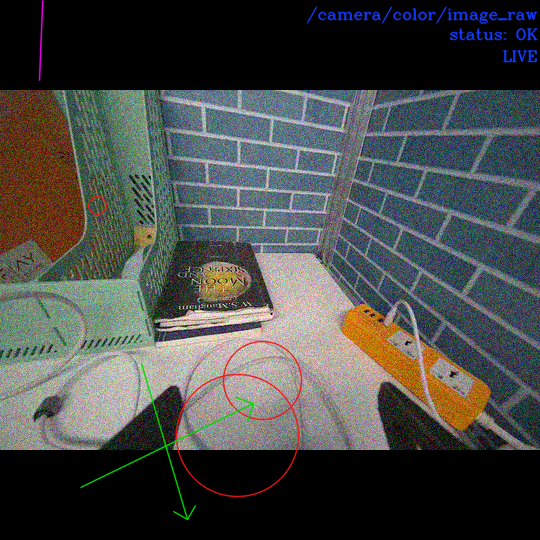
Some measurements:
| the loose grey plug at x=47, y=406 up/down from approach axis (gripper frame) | 87 mm down |
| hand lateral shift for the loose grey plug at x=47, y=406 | 202 mm left |
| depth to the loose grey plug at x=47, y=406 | 179 mm |
